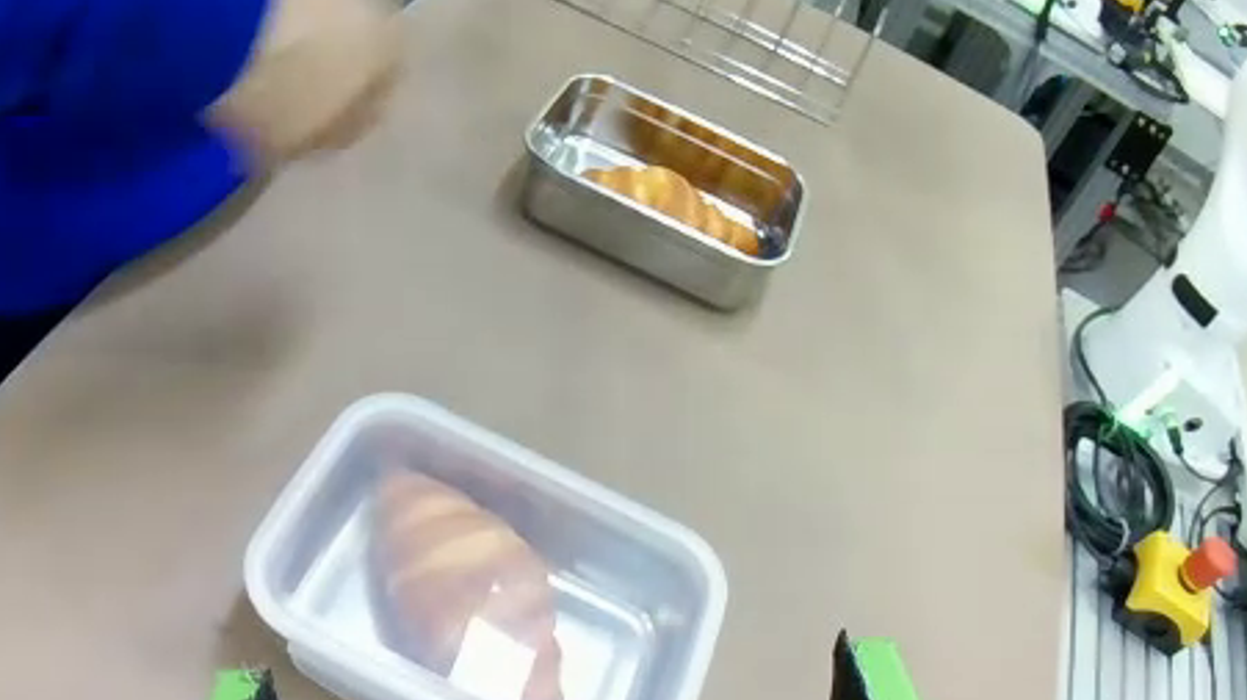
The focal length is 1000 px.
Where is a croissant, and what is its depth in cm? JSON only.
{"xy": [656, 189], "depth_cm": 64.7}
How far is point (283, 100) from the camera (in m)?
0.404
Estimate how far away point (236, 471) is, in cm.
48.1
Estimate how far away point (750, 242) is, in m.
0.672
